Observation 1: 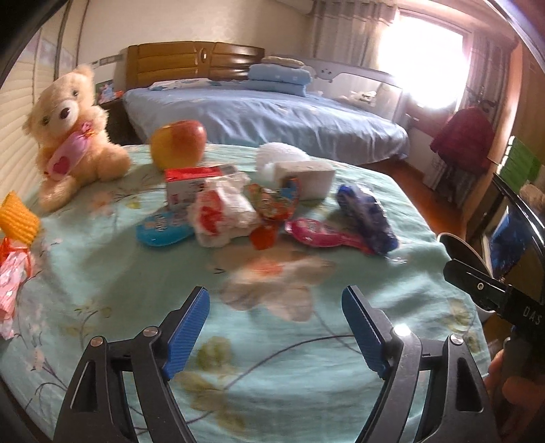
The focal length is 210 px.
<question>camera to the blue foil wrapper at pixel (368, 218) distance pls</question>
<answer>I'd estimate 8.6 in.</answer>
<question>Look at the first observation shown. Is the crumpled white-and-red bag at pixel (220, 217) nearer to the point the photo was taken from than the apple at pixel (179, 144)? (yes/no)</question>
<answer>yes</answer>
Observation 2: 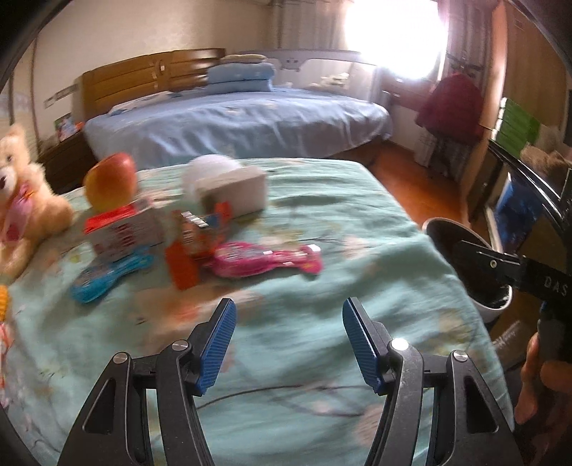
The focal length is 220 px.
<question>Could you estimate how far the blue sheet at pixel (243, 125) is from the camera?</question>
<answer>It's 20.4 in away.</answer>
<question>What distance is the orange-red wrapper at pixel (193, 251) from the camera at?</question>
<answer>About 7.4 in.</answer>
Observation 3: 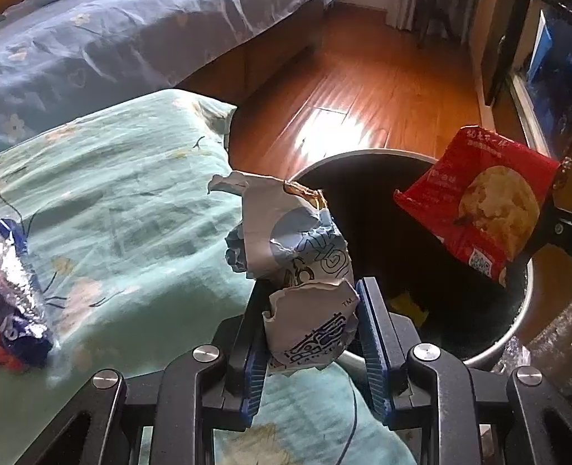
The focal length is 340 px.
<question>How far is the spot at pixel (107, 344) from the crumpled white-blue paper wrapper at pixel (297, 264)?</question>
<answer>That's roughly 5.0 in.</answer>
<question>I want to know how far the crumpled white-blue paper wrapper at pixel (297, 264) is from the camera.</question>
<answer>I'd say 3.9 in.</answer>
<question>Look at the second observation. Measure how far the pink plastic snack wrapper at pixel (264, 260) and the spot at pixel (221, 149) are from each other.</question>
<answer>My estimate is 15.7 in.</answer>
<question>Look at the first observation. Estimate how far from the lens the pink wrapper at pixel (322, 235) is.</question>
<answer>Close to 8.4 in.</answer>
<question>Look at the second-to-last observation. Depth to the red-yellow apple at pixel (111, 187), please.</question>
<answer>Maybe 8.7 in.</answer>
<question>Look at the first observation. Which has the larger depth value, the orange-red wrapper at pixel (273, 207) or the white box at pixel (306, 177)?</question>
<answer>The white box is deeper.</answer>
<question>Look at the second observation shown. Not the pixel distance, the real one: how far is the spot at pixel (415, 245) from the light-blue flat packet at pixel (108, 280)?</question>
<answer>Straight line: 13.4 in.</answer>
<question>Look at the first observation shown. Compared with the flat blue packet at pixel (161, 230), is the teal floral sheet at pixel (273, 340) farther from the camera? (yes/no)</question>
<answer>no</answer>
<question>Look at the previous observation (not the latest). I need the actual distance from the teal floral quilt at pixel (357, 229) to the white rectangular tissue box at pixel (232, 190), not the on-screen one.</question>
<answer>My estimate is 6.0 in.</answer>
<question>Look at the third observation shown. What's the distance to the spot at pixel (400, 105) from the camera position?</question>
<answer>Close to 47.9 in.</answer>
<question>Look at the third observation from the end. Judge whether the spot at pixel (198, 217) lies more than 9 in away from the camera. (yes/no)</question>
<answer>no</answer>
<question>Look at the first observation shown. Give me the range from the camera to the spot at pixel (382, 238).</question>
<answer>Roughly 8.2 in.</answer>
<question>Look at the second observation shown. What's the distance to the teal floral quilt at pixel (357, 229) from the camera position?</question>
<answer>It's about 10.1 in away.</answer>
